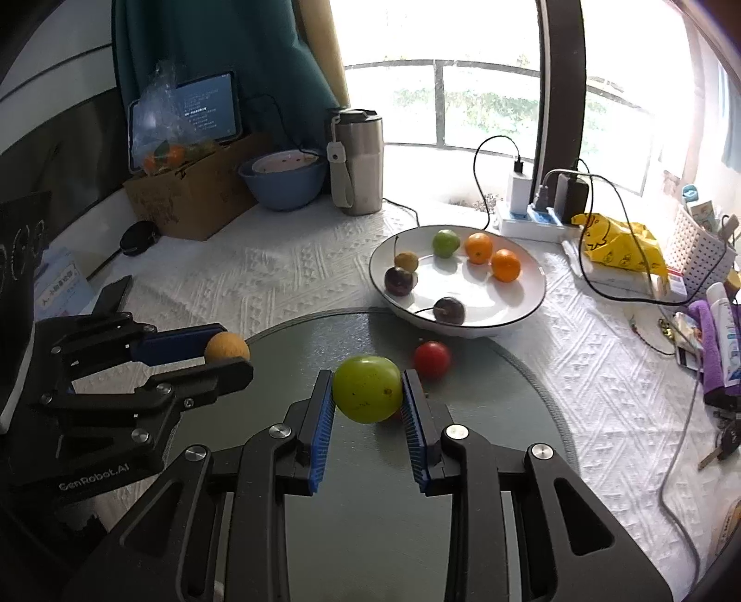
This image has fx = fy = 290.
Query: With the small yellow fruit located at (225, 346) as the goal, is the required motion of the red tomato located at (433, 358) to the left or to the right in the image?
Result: left
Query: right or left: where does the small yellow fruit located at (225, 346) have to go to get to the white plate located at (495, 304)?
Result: right
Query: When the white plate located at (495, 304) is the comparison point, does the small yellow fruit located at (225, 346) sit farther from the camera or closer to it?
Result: closer
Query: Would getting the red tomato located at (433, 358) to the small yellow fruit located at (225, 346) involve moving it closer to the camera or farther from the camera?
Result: closer
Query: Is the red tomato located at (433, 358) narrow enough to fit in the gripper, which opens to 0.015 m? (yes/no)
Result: no
